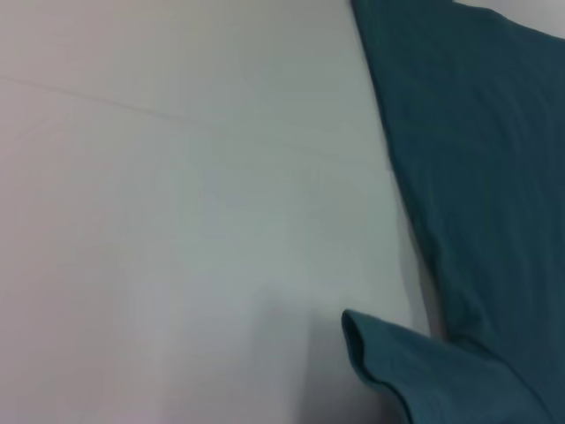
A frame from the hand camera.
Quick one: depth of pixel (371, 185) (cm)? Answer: Approx. 36.2 centimetres.
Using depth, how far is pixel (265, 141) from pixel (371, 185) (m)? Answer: Approx. 0.077 metres.
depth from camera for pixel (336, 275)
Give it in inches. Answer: Approx. 11.9 inches.
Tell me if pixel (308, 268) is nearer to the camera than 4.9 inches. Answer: No.
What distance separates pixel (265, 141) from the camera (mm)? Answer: Approx. 352 millimetres.
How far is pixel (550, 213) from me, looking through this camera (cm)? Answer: Approx. 40.9 centimetres.
